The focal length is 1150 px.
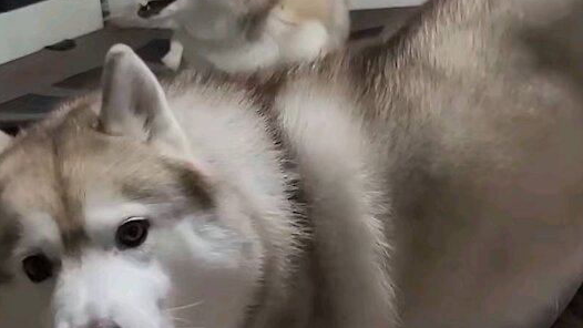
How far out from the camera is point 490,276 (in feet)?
4.85

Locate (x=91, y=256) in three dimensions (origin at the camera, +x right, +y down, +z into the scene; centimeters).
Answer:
(-20, 10, 123)

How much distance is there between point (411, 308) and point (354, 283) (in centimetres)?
11

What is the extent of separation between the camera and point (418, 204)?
1442mm

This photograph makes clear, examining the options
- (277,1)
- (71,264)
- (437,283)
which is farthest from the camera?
(277,1)

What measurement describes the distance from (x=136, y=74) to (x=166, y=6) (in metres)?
2.06

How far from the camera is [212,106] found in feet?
4.76

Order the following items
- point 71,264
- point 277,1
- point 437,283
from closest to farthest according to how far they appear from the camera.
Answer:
point 71,264
point 437,283
point 277,1

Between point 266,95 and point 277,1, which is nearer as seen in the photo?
point 266,95

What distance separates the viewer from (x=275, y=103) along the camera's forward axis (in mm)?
1481

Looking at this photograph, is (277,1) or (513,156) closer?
(513,156)

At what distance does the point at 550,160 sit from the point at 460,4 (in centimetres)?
23

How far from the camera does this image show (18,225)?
1.24 metres

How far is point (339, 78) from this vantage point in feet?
4.96

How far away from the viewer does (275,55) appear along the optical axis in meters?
3.23

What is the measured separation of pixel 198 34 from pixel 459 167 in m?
2.04

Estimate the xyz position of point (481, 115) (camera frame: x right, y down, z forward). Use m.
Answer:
(0.24, -0.06, 1.42)

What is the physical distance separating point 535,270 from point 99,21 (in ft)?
9.82

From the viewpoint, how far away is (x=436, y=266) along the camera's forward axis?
4.81ft

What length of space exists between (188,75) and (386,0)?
107 inches

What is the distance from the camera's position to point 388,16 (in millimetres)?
3885

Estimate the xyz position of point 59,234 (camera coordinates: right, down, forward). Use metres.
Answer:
(-0.24, 0.07, 1.23)
